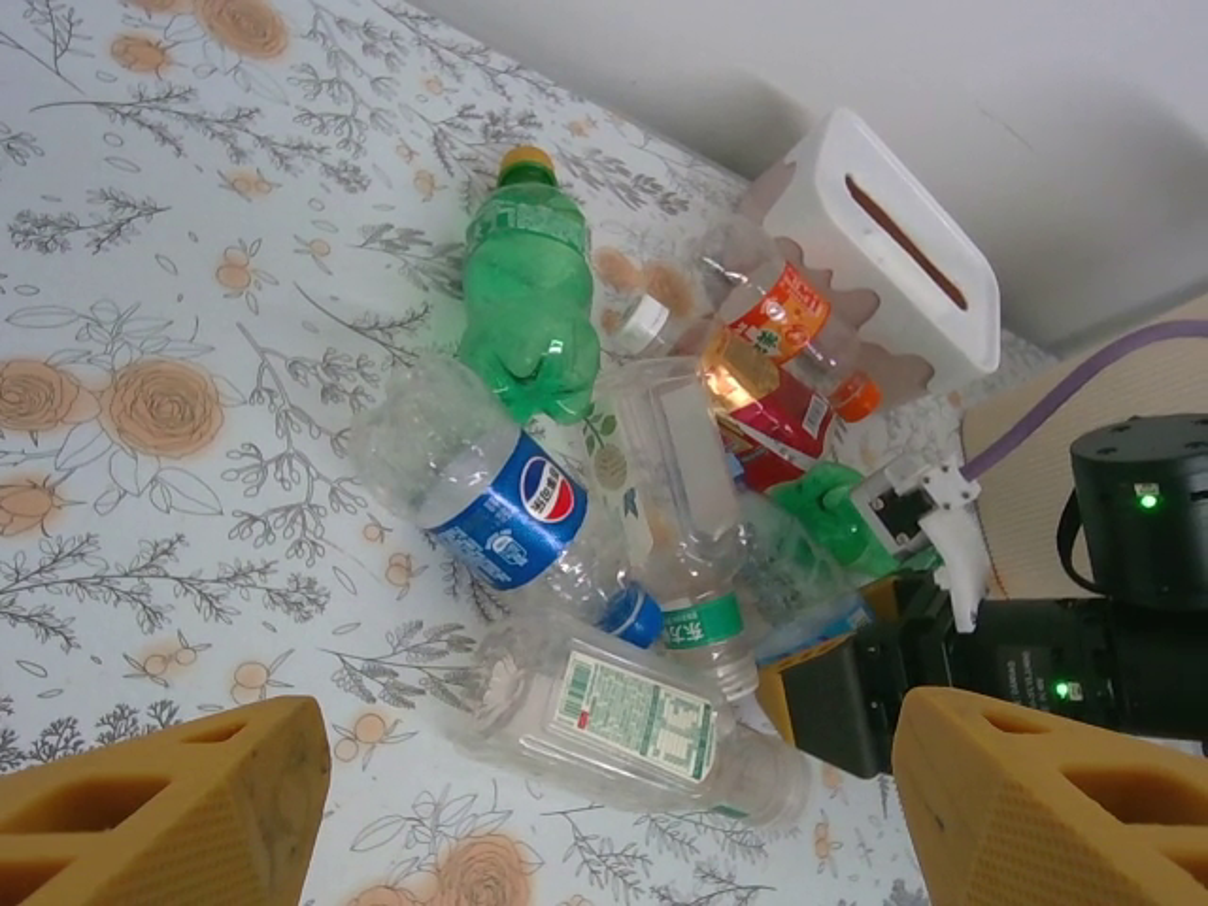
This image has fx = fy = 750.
Left/right direction to push the green-and-white label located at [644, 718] to the Pepsi bottle located at [442, 453]: left.
Looking at the image, the Pepsi bottle located at [442, 453] is positioned relative to the green-and-white label in this vertical direction: up.
the location of the Pepsi bottle located at [442, 453] relative to the green bottle located at [531, 340], in camera left/right, up/down, forward/back: 2.9 cm left, 4.7 cm down and 3.6 cm back
